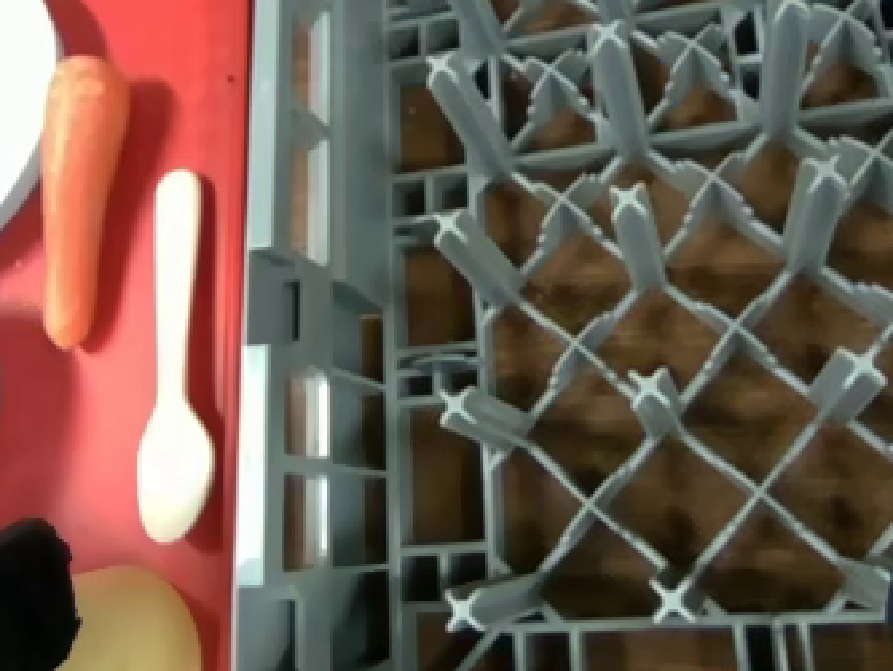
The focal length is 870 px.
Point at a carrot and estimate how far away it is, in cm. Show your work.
Location: (89, 87)
Opposite edges: (63, 347), (92, 56)
Span in pixels = √((92 − 63)² + (347 − 56)²) = 292 px
True span ≈ 12.9 cm
Depth = focal length × true span ÷ span in pixels = 870 × 12.9 ÷ 292 = 38.4 cm
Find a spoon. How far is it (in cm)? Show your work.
Location: (178, 457)
Opposite edges: (175, 173), (175, 540)
Span in pixels = 540 − 173 = 367 px
True span ≈ 15.5 cm
Depth = focal length × true span ÷ span in pixels = 870 × 15.5 ÷ 367 = 36.7 cm
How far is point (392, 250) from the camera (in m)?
0.345
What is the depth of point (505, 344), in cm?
32.6
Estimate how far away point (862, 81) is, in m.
0.321
